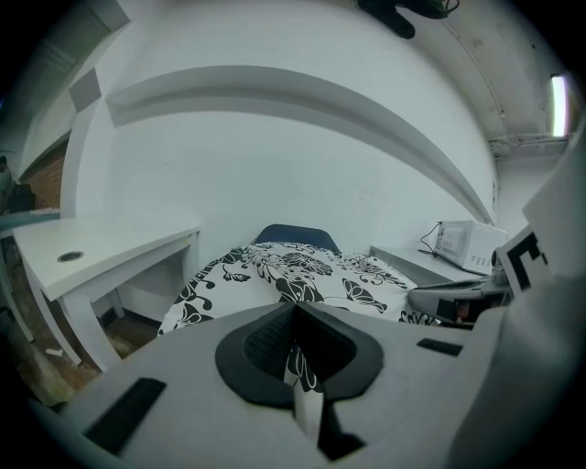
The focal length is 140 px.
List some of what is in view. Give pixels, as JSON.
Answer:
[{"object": "cushion", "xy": [294, 234]}]

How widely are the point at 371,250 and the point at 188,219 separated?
2.572 ft

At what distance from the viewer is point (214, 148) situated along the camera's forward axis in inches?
15.85

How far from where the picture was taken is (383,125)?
1.338 feet

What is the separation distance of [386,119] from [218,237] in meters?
0.818

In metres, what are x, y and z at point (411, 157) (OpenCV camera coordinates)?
(0.520, -0.338, 0.452)

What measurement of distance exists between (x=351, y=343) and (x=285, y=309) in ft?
0.165

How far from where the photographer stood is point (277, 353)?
7.8cm

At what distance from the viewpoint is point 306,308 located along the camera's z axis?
0.091 metres

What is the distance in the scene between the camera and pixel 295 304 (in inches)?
3.80

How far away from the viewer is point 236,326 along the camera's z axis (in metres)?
0.067

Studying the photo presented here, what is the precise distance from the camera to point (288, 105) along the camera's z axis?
37.9cm

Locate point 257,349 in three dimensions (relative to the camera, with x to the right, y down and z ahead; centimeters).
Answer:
(-2.0, 6.5, 6.2)

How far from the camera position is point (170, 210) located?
0.423 meters
